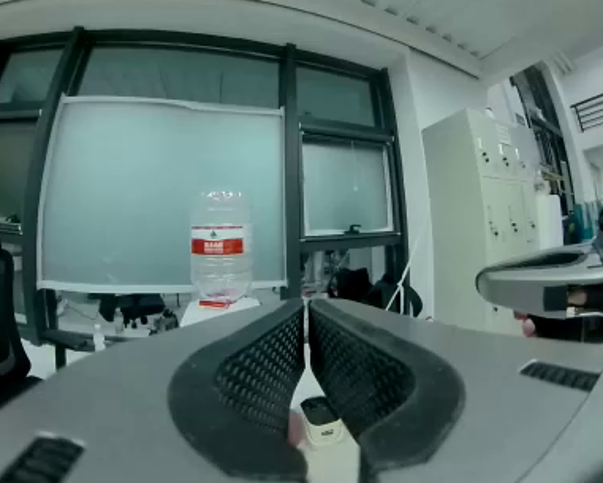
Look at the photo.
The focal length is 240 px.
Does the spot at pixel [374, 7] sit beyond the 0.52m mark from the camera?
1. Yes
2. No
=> 1.
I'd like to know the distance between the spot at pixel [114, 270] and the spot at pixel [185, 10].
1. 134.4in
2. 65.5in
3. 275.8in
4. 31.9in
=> 2.
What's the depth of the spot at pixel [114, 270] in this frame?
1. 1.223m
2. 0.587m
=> 1.
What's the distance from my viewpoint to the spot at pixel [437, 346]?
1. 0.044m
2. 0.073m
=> 2.
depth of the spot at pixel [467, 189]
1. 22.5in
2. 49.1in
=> 2.
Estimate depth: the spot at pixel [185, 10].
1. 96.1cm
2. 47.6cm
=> 1.
